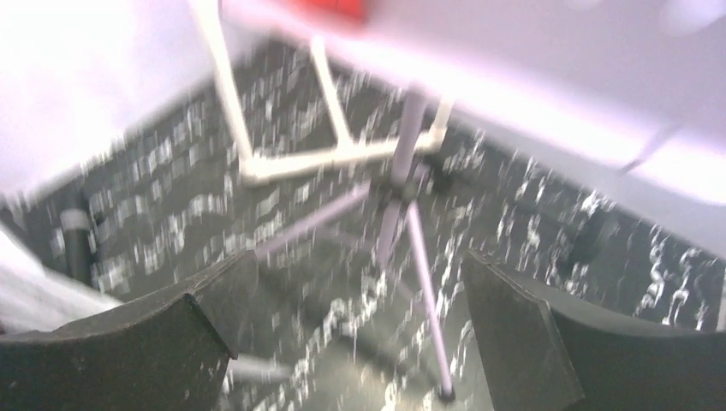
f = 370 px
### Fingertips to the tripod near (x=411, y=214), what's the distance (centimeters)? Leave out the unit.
27.9

